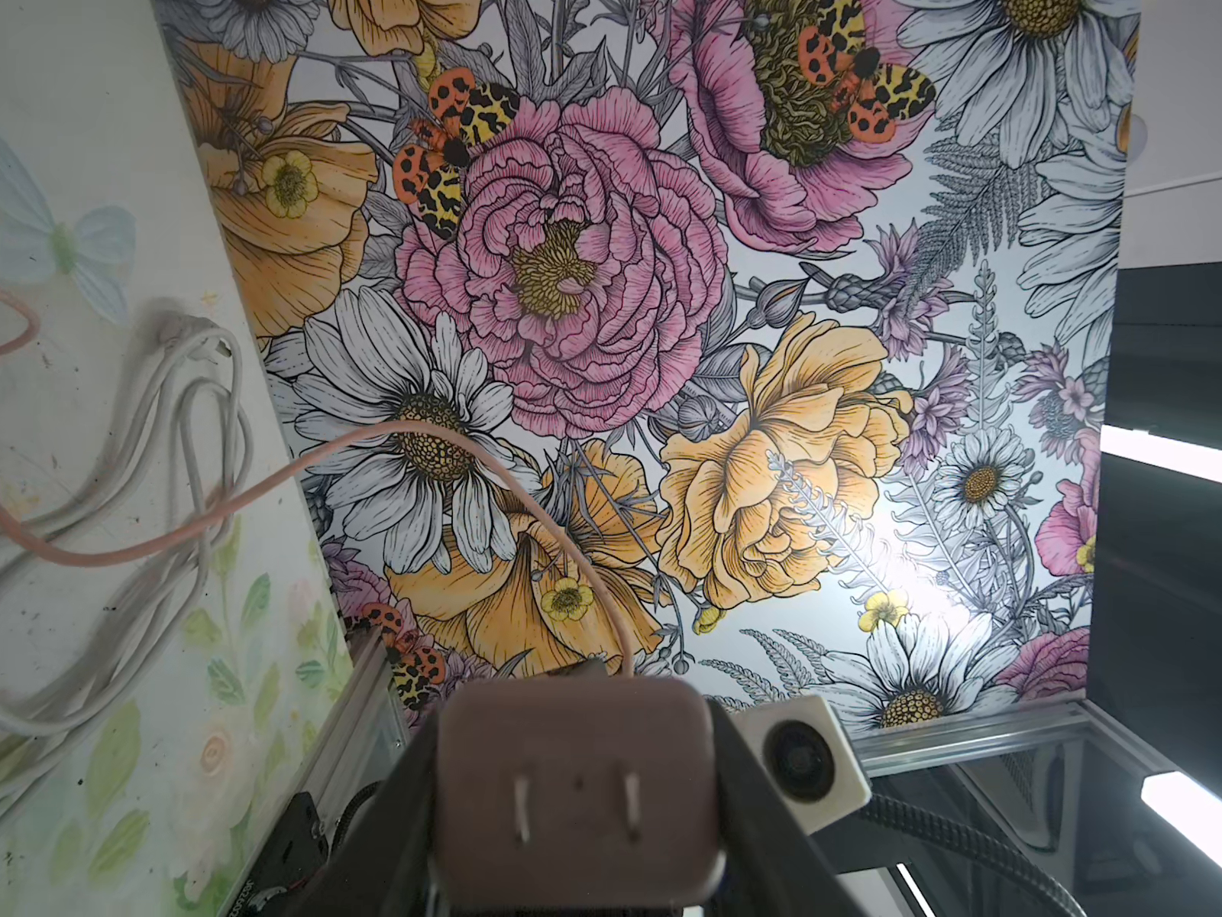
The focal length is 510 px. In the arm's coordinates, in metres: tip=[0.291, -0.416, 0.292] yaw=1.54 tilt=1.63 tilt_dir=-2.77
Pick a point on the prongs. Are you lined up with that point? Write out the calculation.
Prongs: at (632, 807)
Going straight down, the gripper lands: left of the picture
Gap right in the picture ~ -0.001 m
Gap up in the picture ~ -0.022 m
Picture right, in the arm's axes = (cos(yaw), sin(yaw)) = (cos(1.54), sin(1.54)) = (0.031, 1.000)
Picture up, in the arm's axes = (-sin(yaw), cos(yaw)) = (-1.000, 0.031)
Move = gap right * picture right + gap up * picture up = -0.001 * (0.031, 1.000) + (-0.022) * (-1.000, 0.031) = (0.022, -0.002) m
Target = tip + move = (0.291, -0.416) + (0.022, -0.002) = (0.313, -0.418) m
Length of the move = sqrt(0.022**2 + (-0.002)**2) = 0.022 m
Lined up (within 0.02 m)? 0.022 >= 0.02, so no
